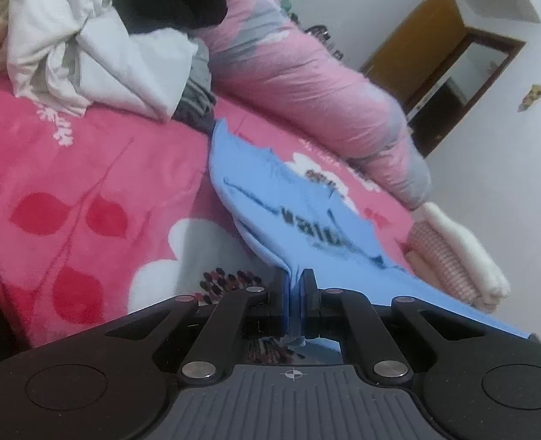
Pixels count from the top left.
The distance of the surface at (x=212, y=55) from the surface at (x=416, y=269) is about 74.2cm.
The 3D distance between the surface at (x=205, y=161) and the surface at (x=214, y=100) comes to 17.4cm.
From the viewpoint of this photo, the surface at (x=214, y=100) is 58.9cm away.
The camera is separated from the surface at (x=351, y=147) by 102.3cm.
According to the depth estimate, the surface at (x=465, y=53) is 249.3cm from the camera.
